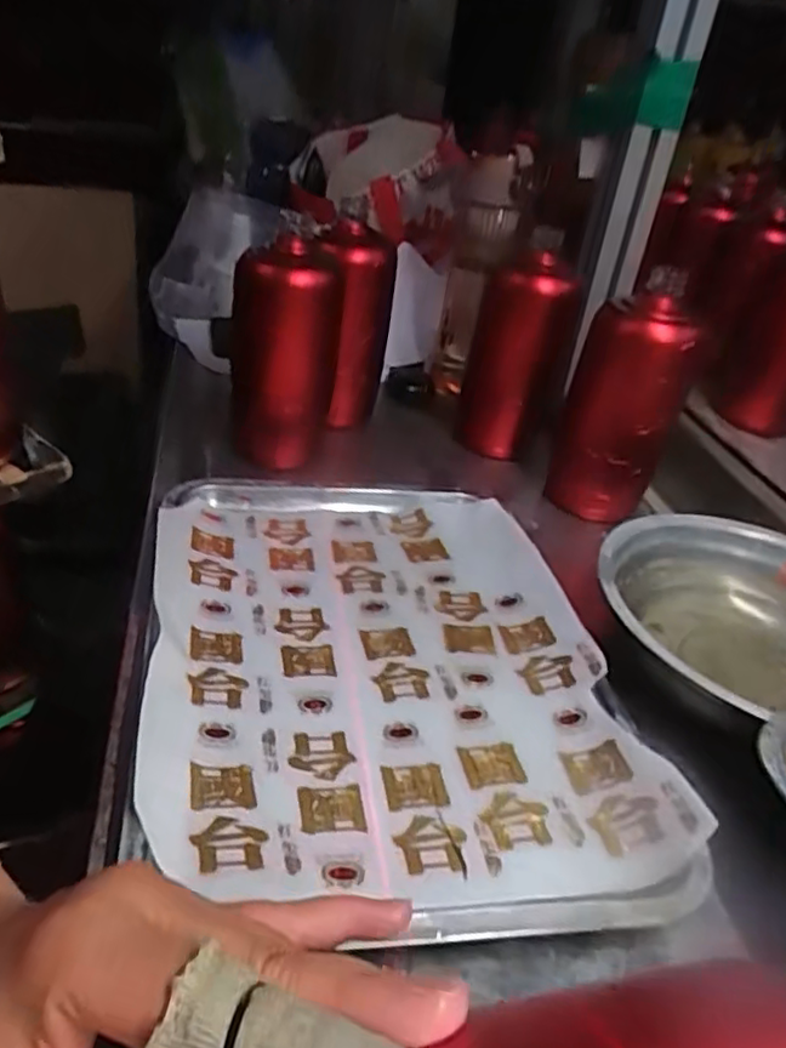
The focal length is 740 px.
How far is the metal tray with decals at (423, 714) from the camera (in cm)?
43.5
